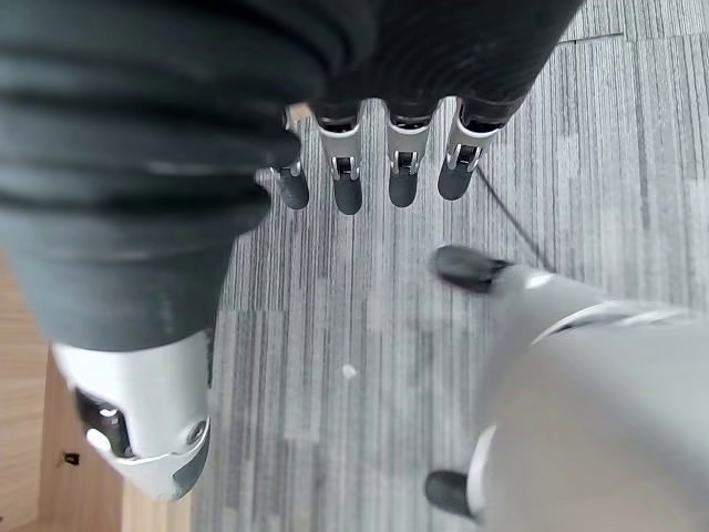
i need the depth for point (x=513, y=110)
In inches, please. Return JSON.

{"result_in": 4.2}

i need the depth for point (x=301, y=346)
In inches, please. Return JSON.

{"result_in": 28.1}

i need the depth for point (x=374, y=222)
In inches, please. Return JSON.

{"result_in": 27.8}

i need the depth for point (x=635, y=151)
In inches, please. Return JSON.

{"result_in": 23.3}

i need the depth for point (x=41, y=311)
In inches, please. Return JSON.

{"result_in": 2.5}

